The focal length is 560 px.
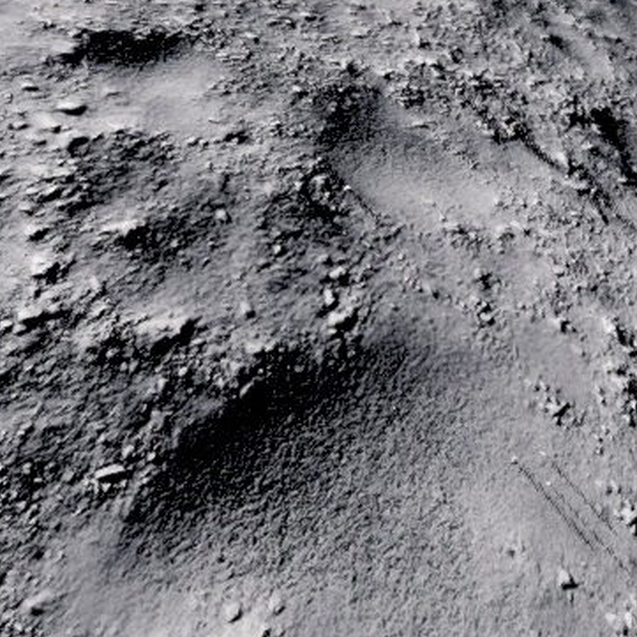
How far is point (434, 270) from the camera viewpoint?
2.38m

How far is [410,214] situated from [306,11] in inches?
73.3

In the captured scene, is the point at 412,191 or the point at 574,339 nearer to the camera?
the point at 574,339

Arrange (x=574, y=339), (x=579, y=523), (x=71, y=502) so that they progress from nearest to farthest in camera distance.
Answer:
(x=71, y=502)
(x=579, y=523)
(x=574, y=339)

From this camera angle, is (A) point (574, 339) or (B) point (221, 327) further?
(A) point (574, 339)

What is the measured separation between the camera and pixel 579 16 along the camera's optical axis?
18.4 feet

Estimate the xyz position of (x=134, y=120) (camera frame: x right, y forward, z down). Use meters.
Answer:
(-0.78, 2.22, -0.83)

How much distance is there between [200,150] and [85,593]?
162 centimetres

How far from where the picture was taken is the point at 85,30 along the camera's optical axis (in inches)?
96.9

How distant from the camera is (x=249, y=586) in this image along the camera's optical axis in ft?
4.77

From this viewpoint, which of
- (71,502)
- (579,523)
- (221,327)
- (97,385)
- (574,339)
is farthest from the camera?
(574,339)

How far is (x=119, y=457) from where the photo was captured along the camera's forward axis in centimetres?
148

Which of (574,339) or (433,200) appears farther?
(433,200)

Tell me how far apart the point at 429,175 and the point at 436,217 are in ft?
1.03

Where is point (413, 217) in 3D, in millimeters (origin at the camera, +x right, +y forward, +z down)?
(415, 2533, -463)

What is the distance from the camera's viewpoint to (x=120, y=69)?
2386 mm

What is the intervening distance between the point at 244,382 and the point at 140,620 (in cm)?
65

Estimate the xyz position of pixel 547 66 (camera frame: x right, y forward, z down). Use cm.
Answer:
(179, 437, -200)

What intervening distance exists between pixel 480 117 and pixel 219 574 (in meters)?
2.94

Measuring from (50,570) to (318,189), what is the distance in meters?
1.68

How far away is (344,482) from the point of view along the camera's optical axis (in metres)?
1.70

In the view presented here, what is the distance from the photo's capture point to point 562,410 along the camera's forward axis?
2.19m

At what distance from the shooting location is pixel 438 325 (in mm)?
2203
